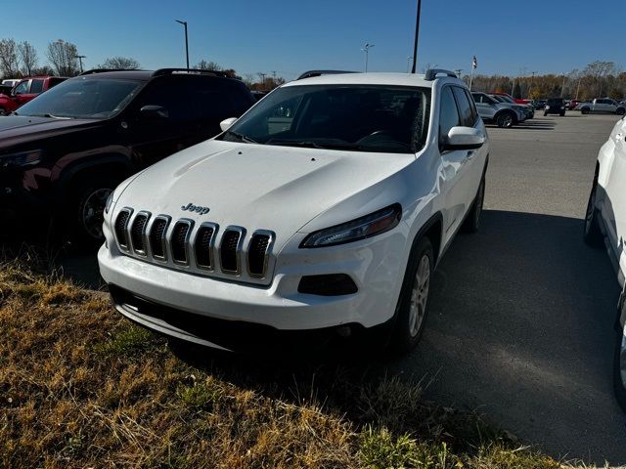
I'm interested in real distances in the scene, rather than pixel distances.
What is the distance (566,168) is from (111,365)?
412 inches

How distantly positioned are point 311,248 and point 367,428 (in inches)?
37.4

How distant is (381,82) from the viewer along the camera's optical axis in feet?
12.3

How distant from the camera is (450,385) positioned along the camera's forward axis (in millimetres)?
2717

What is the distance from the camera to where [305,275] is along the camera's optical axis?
2.18m

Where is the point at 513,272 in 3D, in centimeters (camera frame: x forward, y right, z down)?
(445, 187, 35)

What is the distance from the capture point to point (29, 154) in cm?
403

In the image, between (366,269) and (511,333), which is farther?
(511,333)

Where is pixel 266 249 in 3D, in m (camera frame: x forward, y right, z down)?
(2.20, -0.22, 0.07)

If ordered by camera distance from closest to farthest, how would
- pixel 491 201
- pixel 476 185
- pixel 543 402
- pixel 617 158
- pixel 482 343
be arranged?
1. pixel 543 402
2. pixel 482 343
3. pixel 617 158
4. pixel 476 185
5. pixel 491 201

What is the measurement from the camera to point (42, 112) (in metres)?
5.23

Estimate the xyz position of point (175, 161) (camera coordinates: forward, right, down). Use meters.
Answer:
(3.23, -0.94, -0.50)

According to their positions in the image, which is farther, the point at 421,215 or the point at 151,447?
the point at 421,215

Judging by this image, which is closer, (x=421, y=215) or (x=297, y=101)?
(x=421, y=215)

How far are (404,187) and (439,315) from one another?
138cm

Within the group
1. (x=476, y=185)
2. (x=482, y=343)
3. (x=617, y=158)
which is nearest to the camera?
(x=482, y=343)

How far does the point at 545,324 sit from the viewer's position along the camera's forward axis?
345 centimetres

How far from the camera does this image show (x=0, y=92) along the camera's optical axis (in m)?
16.6

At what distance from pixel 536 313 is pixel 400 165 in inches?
69.9

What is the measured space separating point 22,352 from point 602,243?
17.8 ft

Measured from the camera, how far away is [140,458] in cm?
213

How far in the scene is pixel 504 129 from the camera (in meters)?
23.7

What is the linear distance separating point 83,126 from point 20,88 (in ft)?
48.2
